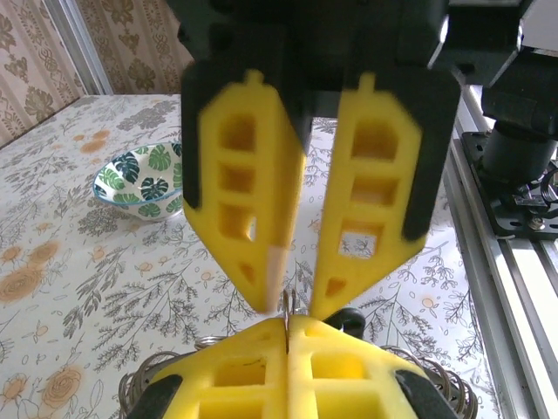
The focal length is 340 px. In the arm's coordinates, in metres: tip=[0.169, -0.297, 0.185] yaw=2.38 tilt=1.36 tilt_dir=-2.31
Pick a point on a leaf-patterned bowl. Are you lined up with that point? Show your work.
Leaf-patterned bowl: pixel (140, 182)
Where the gripper would land, going straight down: below the image
Offset right in the image ≈ -0.194 m
Offset up in the image ≈ 0.304 m
Image right, in the arm's axes = (cos(yaw), sin(yaw)) = (cos(2.38), sin(2.38)) = (-0.724, 0.690)
Image up, in the arm's axes = (-sin(yaw), cos(yaw)) = (-0.690, -0.724)
Move = offset right · image right + offset up · image up = -0.194 · (-0.724, 0.690) + 0.304 · (-0.690, -0.724) = (-0.069, -0.354) m
New position = tip + move = (0.169, -0.297) + (-0.069, -0.354) = (0.100, -0.651) m
Distance to move = √((-0.069)² + (-0.354)²) = 0.361 m
Lined up (within 0.02 m)? 0.361 ≥ 0.02, so no
